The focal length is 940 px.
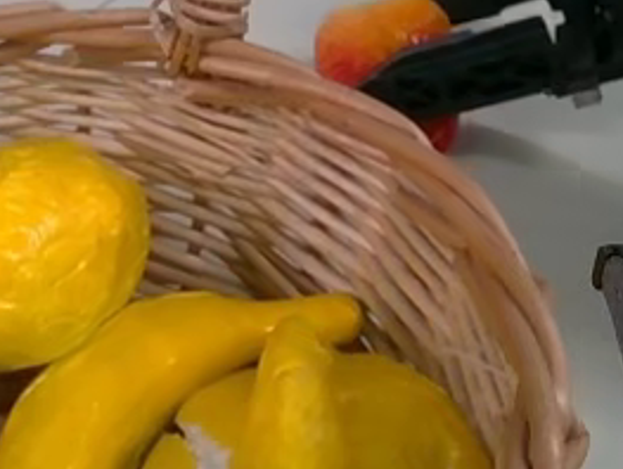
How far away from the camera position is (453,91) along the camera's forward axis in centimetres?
32.3

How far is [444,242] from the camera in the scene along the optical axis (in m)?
0.192

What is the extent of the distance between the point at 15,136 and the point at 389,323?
0.107m

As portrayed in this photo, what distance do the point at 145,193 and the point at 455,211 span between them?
0.092m

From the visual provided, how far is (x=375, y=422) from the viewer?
0.175m

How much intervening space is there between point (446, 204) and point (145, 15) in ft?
0.277

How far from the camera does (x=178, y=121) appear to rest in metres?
0.231

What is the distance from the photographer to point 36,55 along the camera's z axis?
0.227 meters

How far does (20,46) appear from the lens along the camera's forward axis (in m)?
0.224

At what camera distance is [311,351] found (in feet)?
0.604

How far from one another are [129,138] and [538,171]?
0.168 metres

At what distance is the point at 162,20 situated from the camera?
0.707 ft

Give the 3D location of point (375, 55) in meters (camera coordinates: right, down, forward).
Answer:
(0.023, -0.066, 0.345)

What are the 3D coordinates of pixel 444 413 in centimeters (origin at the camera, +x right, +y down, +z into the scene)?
(2.4, 3.4, 18.1)

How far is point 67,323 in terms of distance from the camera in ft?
0.667

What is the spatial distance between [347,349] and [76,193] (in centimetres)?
7.1

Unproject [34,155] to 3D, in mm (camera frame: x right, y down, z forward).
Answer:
(-64, -19, 211)
